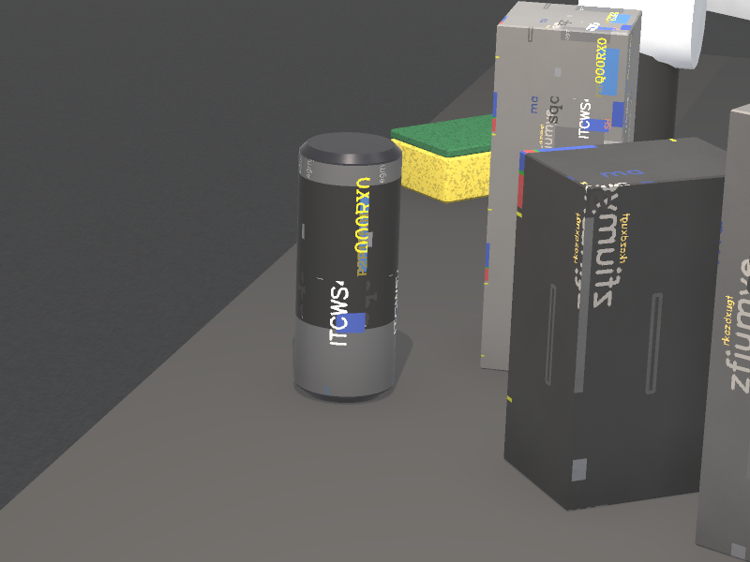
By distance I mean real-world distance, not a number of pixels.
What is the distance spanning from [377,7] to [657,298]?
14.626 feet

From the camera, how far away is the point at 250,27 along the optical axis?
5.174 m

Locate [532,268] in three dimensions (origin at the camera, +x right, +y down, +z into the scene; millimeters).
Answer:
(74, -6, 1070)

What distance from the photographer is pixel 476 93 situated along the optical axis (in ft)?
6.139

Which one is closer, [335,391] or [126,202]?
[335,391]

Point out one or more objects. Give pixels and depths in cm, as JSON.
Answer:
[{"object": "box", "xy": [613, 318], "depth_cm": 103.9}]

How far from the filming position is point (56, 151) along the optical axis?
408.3cm

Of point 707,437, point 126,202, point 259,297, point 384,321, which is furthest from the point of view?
point 126,202

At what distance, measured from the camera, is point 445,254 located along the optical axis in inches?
56.77

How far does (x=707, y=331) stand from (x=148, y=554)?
279 mm

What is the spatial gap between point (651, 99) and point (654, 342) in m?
0.397

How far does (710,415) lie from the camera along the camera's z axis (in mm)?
1009

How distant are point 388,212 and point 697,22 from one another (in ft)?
1.131

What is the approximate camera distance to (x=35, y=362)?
304.0 cm

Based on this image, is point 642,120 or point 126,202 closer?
point 642,120

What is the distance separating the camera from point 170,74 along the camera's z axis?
4.696 m

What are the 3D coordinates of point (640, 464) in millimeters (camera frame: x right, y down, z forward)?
(125, 86, 1070)

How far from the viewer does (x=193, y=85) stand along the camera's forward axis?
181.34 inches
